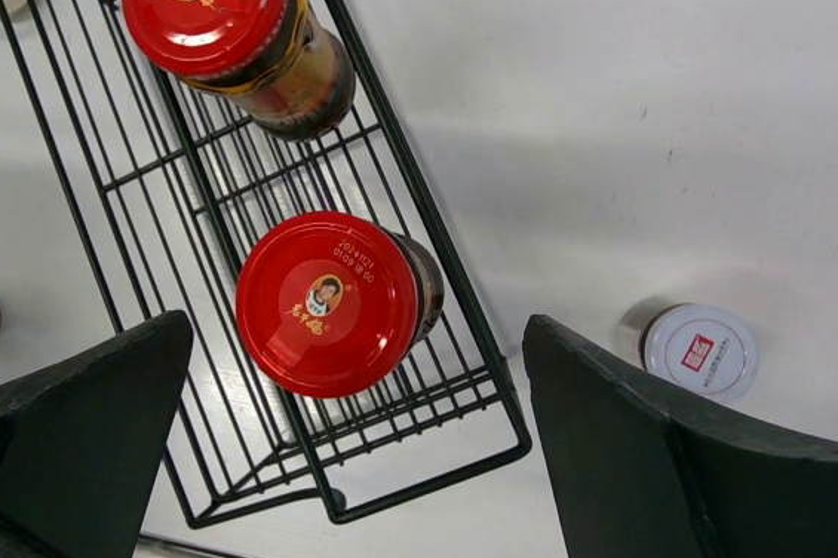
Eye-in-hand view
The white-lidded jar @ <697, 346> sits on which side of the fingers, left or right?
Right

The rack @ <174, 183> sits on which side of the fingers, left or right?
Left

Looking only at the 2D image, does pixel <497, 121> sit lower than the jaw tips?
No

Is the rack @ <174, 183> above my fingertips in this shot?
Yes

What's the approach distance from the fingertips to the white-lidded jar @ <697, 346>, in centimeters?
10.0 centimeters

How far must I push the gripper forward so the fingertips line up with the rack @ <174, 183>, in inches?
11.6 inches

